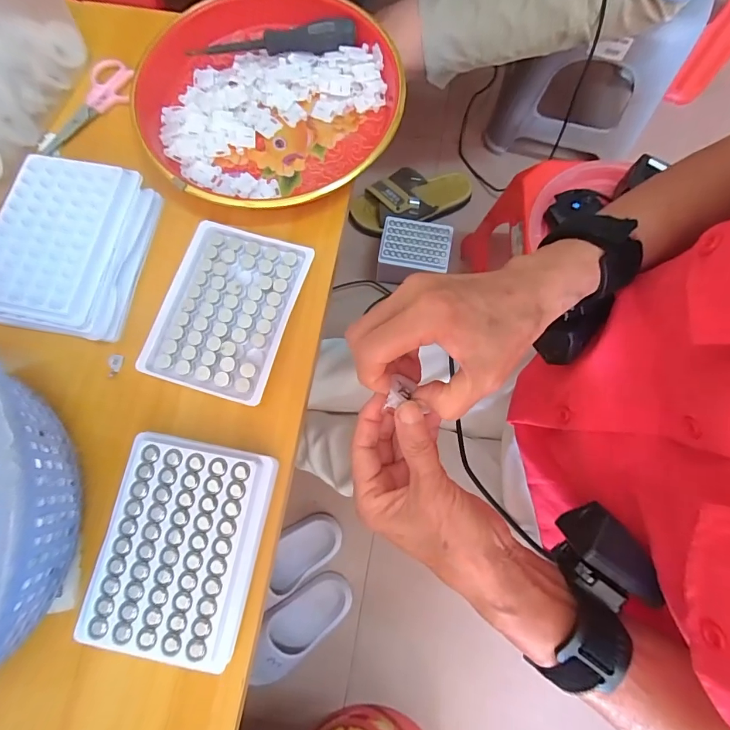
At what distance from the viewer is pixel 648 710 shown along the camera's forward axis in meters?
0.215

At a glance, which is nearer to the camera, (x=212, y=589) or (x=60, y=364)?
(x=212, y=589)

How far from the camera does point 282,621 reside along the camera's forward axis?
68.7 cm

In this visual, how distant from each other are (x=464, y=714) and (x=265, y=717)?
13.75 inches

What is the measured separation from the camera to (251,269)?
0.320m

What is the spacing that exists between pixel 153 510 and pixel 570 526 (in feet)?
0.859

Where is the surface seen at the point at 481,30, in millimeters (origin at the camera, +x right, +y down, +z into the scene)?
(166, -475, 577)

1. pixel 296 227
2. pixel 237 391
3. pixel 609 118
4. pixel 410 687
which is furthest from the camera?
pixel 609 118

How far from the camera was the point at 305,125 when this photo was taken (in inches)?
13.97

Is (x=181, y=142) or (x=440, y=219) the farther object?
(x=440, y=219)

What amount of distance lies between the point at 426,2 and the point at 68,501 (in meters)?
0.749

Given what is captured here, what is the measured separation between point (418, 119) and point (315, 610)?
1.009 m

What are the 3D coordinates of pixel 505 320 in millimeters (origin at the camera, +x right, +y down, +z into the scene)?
(76, -24, 220)

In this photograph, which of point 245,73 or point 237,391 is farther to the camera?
point 245,73

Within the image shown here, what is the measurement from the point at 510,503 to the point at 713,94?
1965 mm

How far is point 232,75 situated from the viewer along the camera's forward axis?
0.356 metres

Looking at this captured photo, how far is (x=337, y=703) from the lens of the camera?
69.2cm

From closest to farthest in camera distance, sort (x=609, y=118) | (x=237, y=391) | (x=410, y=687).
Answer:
1. (x=237, y=391)
2. (x=410, y=687)
3. (x=609, y=118)

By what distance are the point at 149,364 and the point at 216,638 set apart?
18.8cm

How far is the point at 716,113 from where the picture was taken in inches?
60.49

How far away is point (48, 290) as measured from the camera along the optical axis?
28.6 centimetres

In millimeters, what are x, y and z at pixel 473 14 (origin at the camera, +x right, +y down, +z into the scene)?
(154, -495, 574)

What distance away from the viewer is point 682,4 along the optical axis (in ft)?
1.968
